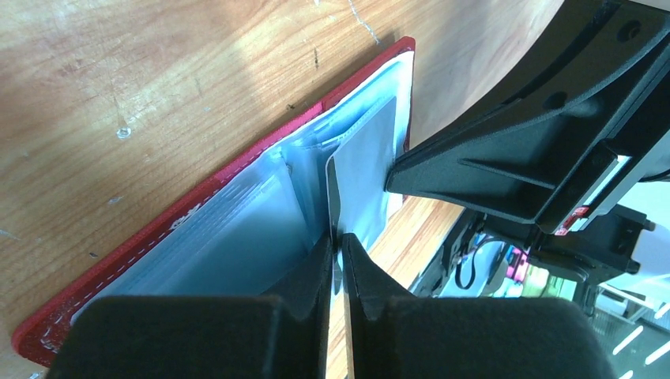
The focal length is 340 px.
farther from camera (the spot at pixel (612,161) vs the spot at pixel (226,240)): the spot at pixel (612,161)
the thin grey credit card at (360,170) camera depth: 150 mm
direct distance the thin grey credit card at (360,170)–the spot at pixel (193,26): 87 mm
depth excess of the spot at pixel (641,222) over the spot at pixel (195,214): 226 mm
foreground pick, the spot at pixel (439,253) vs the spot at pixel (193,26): the spot at pixel (193,26)
